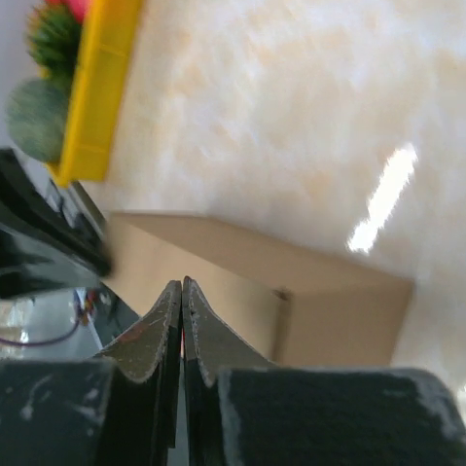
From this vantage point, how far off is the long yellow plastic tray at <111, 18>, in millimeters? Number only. 447
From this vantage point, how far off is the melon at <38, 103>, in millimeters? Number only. 486
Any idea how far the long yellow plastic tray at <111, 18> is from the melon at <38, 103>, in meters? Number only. 0.139
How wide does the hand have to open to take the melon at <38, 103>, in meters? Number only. 0.080
